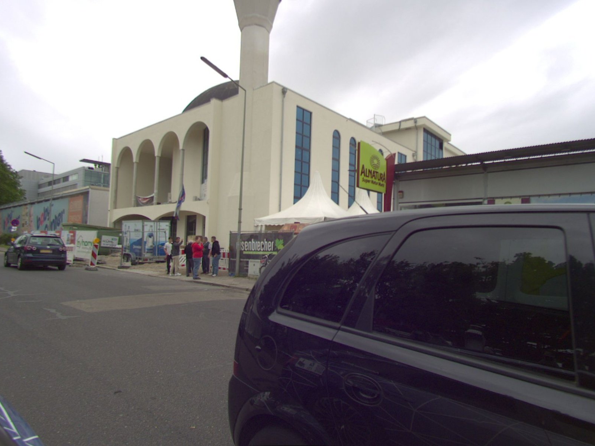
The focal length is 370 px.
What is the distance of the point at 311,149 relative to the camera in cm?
2719

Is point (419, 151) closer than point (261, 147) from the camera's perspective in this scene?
No

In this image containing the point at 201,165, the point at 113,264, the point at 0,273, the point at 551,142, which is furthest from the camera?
the point at 201,165

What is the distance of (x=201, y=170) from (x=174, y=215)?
458 cm

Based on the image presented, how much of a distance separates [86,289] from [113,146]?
32689 millimetres

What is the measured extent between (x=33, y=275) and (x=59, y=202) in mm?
42504

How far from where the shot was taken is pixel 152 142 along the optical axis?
33642 millimetres

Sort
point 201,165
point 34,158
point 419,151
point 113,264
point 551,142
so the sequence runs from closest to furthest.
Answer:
point 551,142 → point 113,264 → point 201,165 → point 34,158 → point 419,151

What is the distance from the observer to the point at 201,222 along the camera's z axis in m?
30.6

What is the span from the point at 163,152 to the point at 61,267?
26083 millimetres

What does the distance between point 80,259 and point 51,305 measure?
764 inches

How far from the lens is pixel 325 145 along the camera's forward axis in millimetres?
28459

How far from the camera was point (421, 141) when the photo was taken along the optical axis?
134 feet

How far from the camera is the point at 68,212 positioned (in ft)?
156

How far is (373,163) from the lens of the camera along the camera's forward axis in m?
14.1

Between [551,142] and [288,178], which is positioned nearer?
[551,142]

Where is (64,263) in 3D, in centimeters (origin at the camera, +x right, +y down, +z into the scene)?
(-997, 167, 1582)

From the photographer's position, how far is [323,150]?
2826cm

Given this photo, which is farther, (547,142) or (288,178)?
(288,178)

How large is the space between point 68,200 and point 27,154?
15.4 metres

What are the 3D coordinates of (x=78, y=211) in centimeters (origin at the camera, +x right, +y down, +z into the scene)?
(-2652, -138, 4474)

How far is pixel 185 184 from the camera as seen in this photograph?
32.7 m

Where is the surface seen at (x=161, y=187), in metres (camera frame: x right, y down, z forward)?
(-15.64, -3.93, 42.60)
